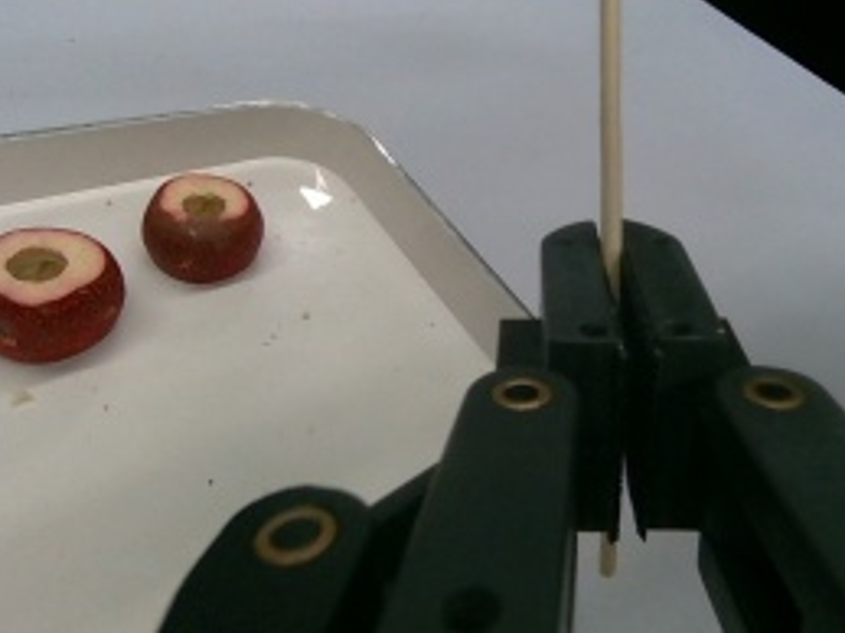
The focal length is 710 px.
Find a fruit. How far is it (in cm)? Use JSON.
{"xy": [40, 282], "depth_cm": 15.3}
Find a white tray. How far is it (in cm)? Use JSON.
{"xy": [44, 481], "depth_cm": 14.2}
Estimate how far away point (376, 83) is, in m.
0.30
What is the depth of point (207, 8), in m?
0.30
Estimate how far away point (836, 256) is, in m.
0.30
